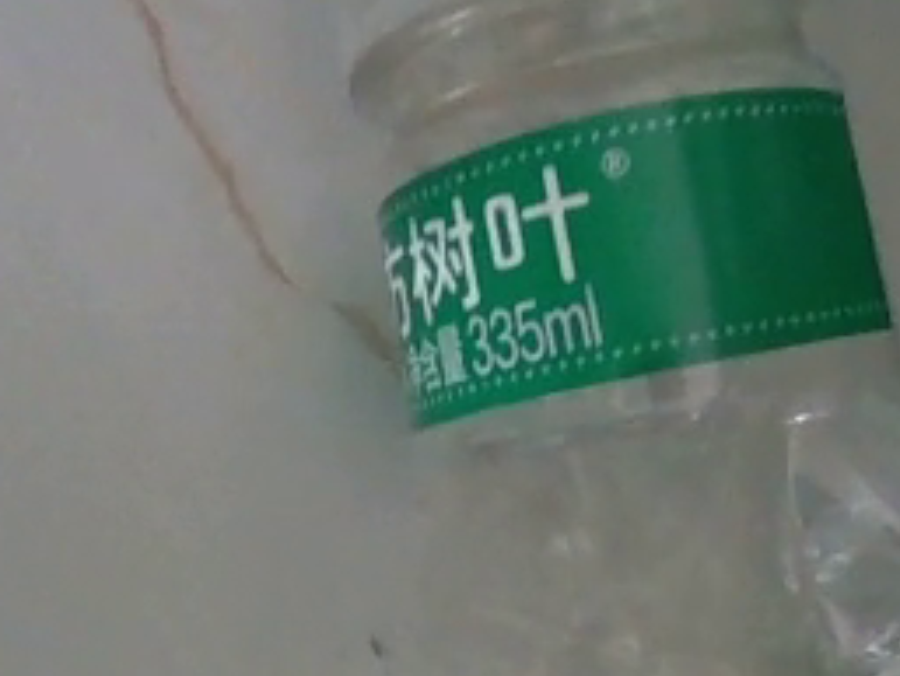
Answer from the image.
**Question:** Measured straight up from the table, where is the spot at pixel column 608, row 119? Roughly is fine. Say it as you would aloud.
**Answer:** Four centimetres.

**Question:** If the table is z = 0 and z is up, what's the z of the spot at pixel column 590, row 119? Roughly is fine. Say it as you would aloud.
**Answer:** Four centimetres.

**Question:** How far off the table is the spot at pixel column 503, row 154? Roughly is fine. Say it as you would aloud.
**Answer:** Four centimetres.

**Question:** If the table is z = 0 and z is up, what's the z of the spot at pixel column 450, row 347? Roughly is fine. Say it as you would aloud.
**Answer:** Three centimetres.

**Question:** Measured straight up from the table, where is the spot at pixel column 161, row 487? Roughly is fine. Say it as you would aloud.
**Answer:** Zero centimetres.

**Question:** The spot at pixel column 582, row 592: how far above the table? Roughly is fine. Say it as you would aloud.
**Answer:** Four centimetres.

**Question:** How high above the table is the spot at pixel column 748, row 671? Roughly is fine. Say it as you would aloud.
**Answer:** Five centimetres.

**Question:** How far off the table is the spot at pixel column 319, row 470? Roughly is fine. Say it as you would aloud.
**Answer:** Zero centimetres.

